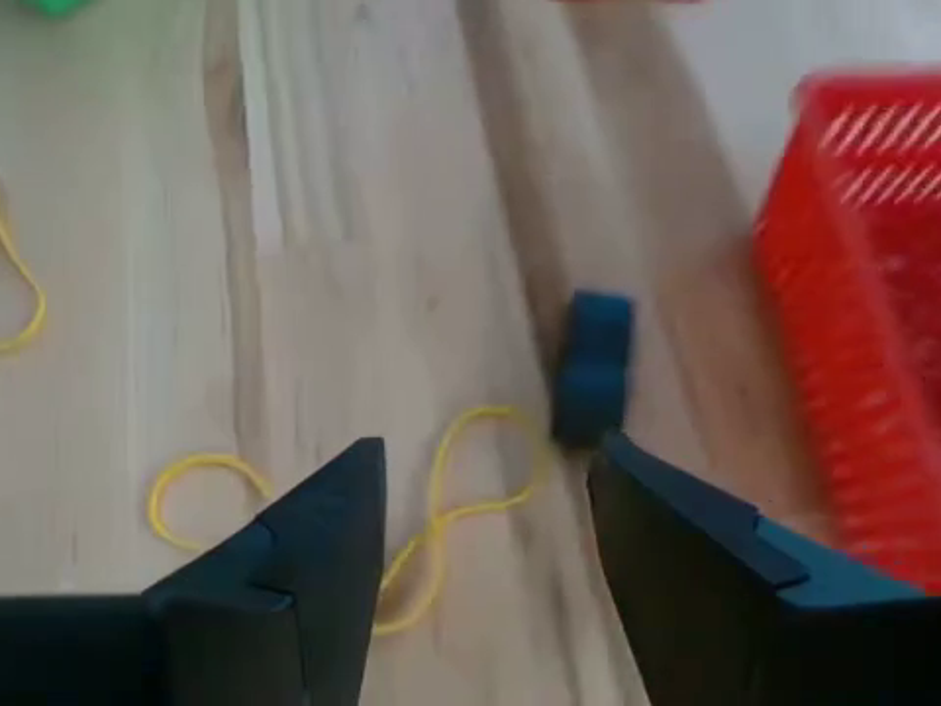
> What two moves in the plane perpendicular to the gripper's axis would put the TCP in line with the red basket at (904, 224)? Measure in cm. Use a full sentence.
It's 15.1 centimeters right and 2.1 centimeters up in the gripper's frame.
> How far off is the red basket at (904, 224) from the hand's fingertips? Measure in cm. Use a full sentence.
The distance from the fingertips to the red basket at (904, 224) is 19.7 centimeters.
